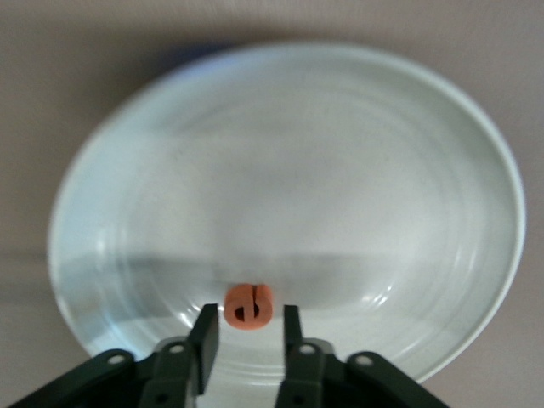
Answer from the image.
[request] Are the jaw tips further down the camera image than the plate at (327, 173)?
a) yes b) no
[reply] a
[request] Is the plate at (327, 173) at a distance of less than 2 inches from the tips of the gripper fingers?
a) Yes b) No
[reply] b
